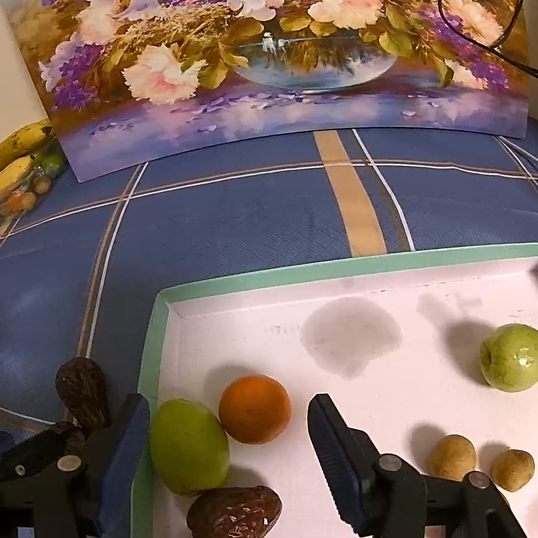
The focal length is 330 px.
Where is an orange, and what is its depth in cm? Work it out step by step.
Position in the image: (254, 407)
Endpoints: (218, 409), (291, 409)
Span in pixels = 291 - 218 = 73 px
Actual span ~ 3.6 cm
Distance = focal length * actual span / span in pixels = 330 * 3.6 / 73 = 16.3 cm
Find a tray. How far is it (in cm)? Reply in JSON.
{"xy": [361, 264], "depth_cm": 17.8}
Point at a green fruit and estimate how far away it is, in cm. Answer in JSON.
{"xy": [189, 447], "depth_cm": 14.1}
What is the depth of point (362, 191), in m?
0.23
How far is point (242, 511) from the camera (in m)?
0.13
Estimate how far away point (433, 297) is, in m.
0.18
